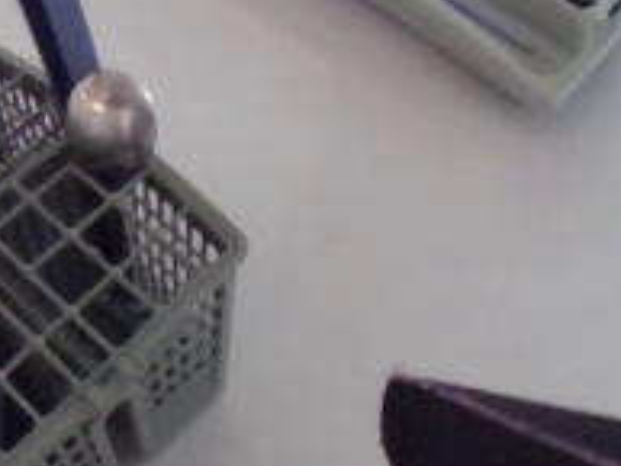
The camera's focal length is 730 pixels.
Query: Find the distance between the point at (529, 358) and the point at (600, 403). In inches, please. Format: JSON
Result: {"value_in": 1.7}
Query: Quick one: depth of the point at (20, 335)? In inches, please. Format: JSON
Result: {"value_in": 7.4}
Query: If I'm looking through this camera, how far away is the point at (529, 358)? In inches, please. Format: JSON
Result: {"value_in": 13.3}
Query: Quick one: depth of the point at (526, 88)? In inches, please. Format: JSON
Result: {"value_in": 15.5}
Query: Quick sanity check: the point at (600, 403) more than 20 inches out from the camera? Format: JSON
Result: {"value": false}
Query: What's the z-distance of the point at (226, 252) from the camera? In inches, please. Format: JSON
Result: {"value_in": 8.3}
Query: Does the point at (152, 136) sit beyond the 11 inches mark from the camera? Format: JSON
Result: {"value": false}
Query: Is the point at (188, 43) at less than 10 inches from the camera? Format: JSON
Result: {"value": false}
